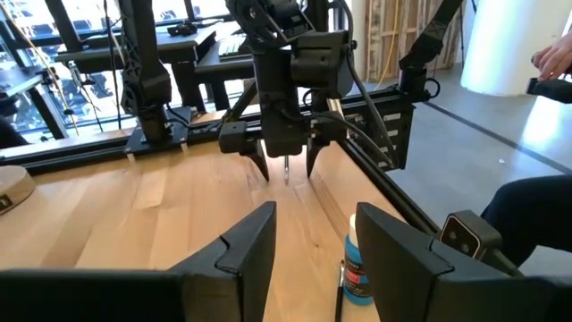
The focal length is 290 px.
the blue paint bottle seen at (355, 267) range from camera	26.3 cm.
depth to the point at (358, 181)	46.5 cm.
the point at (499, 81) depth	278.2 cm.
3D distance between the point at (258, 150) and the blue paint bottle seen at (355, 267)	24.1 cm.
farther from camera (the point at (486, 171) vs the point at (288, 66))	The point at (486, 171).
